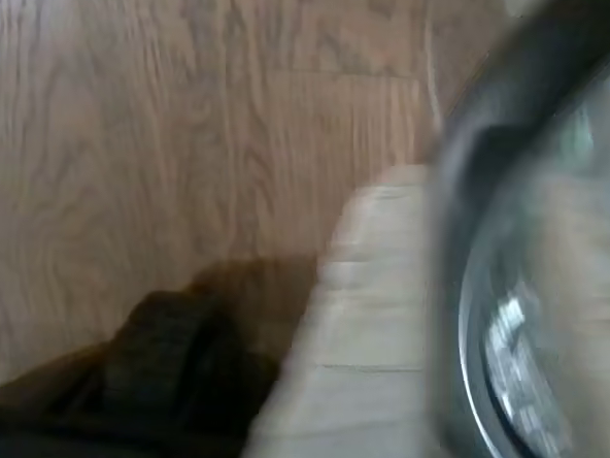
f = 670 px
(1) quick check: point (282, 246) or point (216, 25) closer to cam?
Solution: Point (216, 25)
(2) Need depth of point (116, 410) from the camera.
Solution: Approx. 482 mm
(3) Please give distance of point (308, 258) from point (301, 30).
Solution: Approx. 184 mm
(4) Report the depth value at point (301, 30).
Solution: Approx. 463 mm
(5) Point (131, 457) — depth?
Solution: Approx. 416 mm
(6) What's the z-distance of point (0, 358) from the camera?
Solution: Approx. 692 mm
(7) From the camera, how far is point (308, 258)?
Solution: Approx. 553 mm
